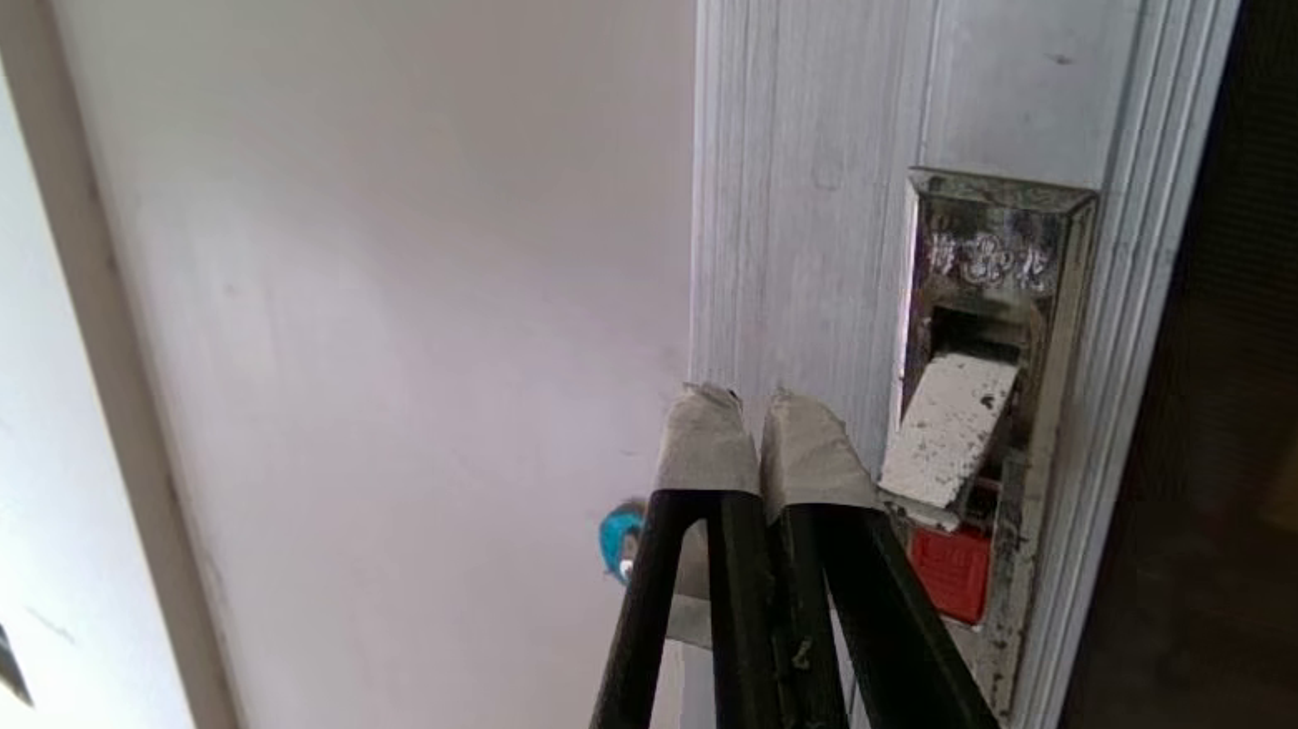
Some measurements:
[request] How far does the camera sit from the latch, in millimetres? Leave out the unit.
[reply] 173
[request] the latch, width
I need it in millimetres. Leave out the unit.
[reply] 14
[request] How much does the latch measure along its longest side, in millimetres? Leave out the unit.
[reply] 28
